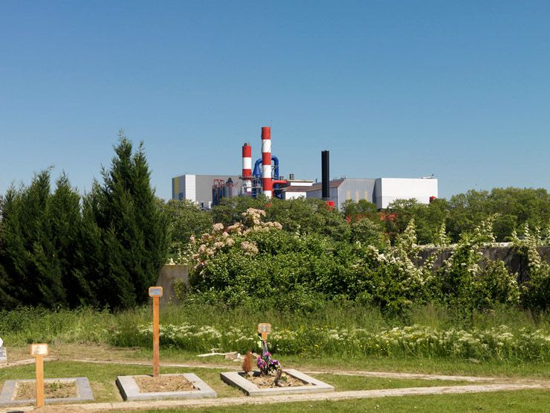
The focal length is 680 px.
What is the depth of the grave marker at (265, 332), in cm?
956.2
